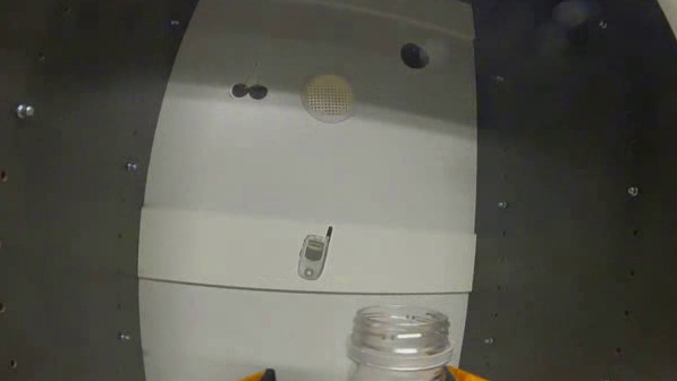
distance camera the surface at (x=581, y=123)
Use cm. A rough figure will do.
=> 23 cm
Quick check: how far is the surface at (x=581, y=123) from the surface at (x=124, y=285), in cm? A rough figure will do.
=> 40 cm
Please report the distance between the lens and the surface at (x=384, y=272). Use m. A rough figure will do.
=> 0.34 m
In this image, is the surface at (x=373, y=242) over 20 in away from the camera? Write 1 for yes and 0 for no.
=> 0
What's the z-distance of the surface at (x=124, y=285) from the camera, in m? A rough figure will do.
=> 0.26 m
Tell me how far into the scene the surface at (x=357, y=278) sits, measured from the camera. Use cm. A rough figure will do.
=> 34 cm
